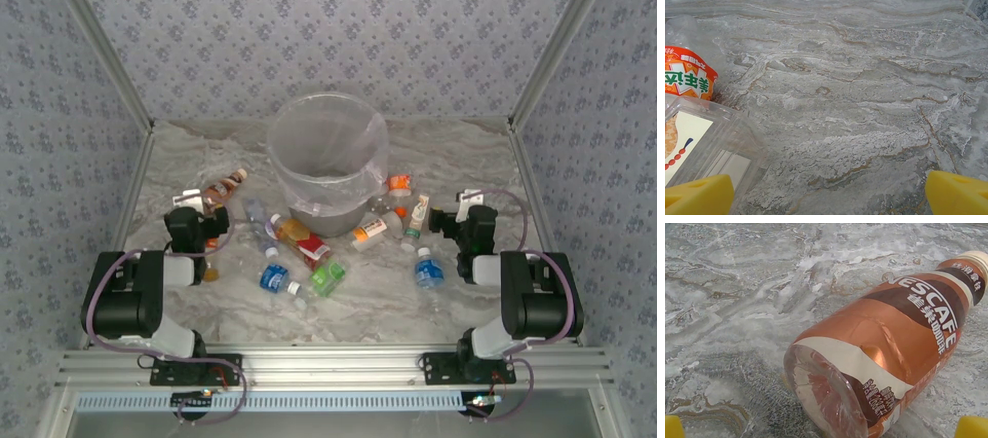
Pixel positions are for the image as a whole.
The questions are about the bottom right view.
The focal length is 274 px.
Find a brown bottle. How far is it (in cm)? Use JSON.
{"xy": [887, 350], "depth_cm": 11.3}
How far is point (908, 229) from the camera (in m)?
0.27
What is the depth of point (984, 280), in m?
0.18
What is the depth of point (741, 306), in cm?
21.7
